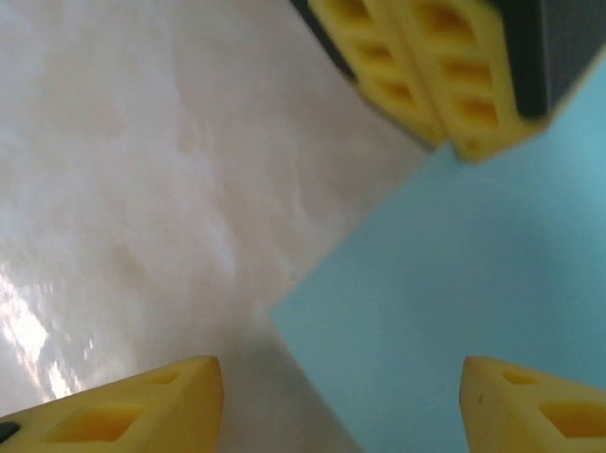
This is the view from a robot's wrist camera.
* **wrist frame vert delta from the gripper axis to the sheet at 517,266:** up 0.1 inches
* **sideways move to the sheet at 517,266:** right 2.1 inches
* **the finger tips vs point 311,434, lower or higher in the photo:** higher
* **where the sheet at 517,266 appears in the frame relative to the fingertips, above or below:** above
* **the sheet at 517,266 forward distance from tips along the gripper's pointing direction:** 1.6 inches
